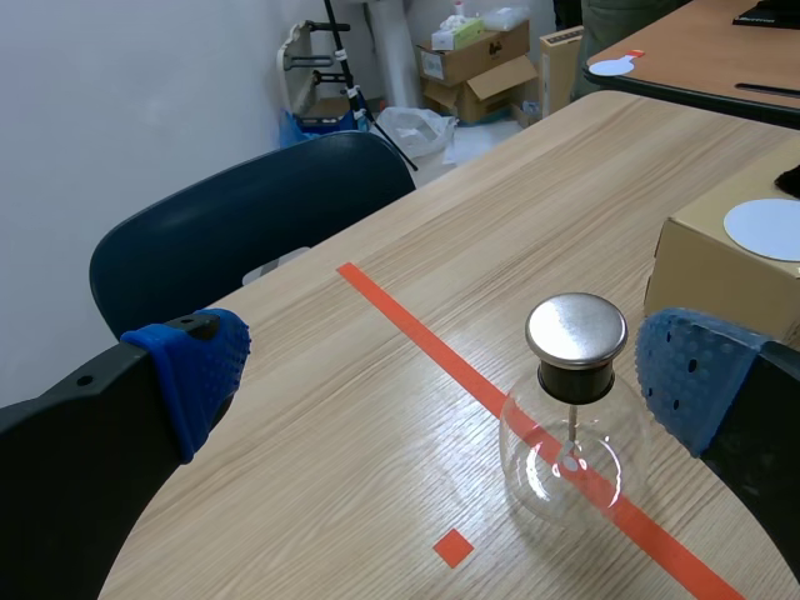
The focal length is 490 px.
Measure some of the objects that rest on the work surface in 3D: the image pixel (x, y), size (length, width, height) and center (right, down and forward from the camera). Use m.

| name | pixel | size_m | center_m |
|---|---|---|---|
| clear glass jar | [575, 436] | [0.086, 0.064, 0.154] | [0.104, 0.076, 0.291] |

